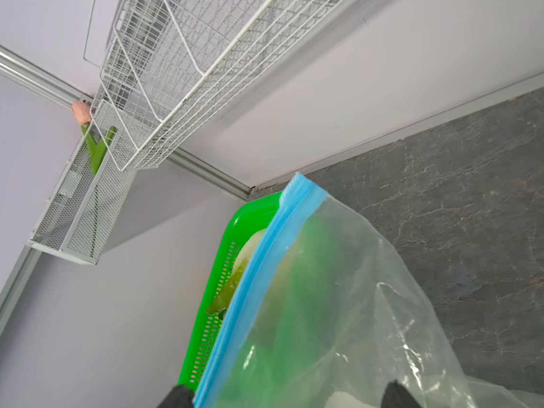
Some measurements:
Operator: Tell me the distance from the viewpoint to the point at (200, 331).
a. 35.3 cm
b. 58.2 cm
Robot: b.
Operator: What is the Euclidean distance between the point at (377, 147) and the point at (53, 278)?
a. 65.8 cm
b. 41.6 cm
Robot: a.
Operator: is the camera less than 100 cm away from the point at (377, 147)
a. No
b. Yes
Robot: b.
